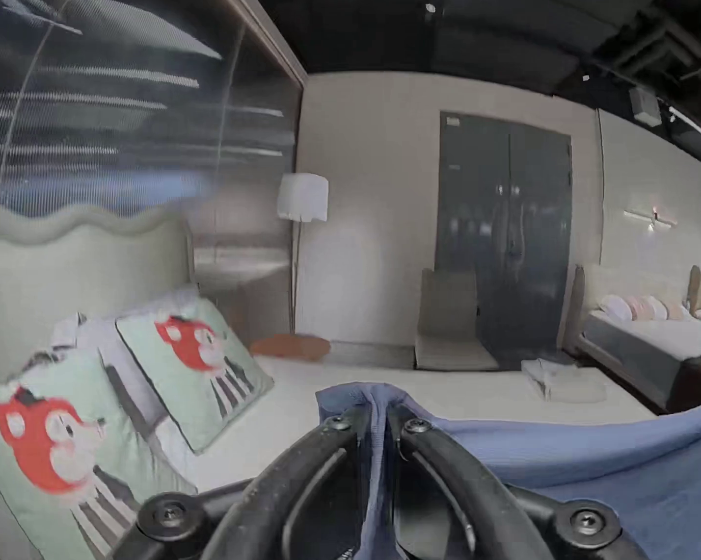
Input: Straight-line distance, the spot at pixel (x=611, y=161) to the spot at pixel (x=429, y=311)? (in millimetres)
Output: 2850 millimetres.
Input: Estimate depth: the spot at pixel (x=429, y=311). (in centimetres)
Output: 170.1 centimetres.
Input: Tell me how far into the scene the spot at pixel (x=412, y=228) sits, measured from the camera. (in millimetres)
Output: 2502 millimetres.
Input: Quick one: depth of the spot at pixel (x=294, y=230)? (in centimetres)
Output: 263.4 centimetres.
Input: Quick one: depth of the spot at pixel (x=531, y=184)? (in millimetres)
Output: 2254 millimetres.
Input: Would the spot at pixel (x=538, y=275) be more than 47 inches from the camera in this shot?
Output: Yep.
